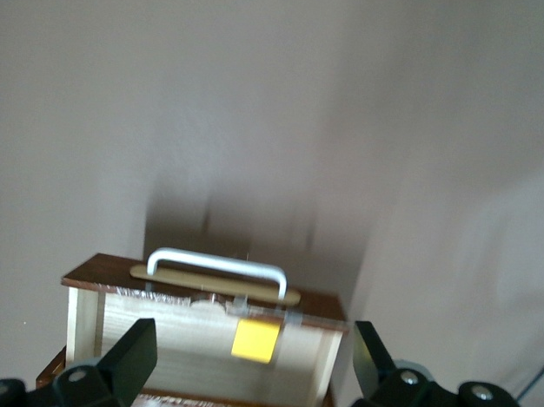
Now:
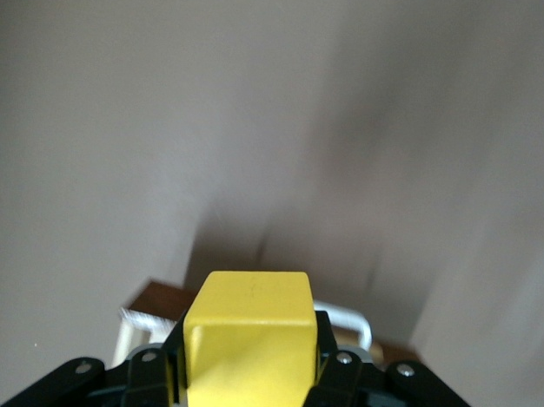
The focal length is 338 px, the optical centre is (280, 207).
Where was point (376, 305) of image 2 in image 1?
[318, 264]
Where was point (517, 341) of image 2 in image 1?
[452, 287]
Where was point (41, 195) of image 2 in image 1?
[5, 188]
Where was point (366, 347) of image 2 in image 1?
[281, 296]
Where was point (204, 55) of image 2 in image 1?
[130, 48]
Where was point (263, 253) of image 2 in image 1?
[209, 223]
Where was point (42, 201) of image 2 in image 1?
[7, 194]
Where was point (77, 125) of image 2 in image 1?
[27, 122]
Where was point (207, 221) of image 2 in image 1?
[154, 199]
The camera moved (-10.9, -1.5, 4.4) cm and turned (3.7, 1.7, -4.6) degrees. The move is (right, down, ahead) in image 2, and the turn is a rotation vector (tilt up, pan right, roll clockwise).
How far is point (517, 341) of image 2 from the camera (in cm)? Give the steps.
Match in image 1: (452, 287)
Lens distortion: small
Corrected for the turn = (452, 287) rotated by (-3.7, -1.7, 4.6) degrees = (435, 322)
Shift in x = 435 - 517 = -82 px
Pixels from centre = 435 - 280 = 155 px
Depth = (focal length * move right - pixels from centre * move ahead) / shift = (338 * (-10.9) - 155 * 4.4) / (-82) = (-3684.2 - 682) / (-82) = -4366.2 / (-82) = 53.2 cm
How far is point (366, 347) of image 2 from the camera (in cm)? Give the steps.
Match in image 1: (281, 296)
Lens distortion: small
Corrected for the turn = (281, 296) rotated by (-3.7, -1.7, 4.6) degrees = (263, 319)
Shift in x = 263 - 366 = -103 px
Pixels from centre = 263 - 280 = -17 px
Depth = (focal length * move right - pixels from centre * move ahead) / shift = (338 * (-10.9) - (-17) * 4.4) / (-103) = (-3684.2 - (-74.8)) / (-103) = -3609.4 / (-103) = 35.0 cm
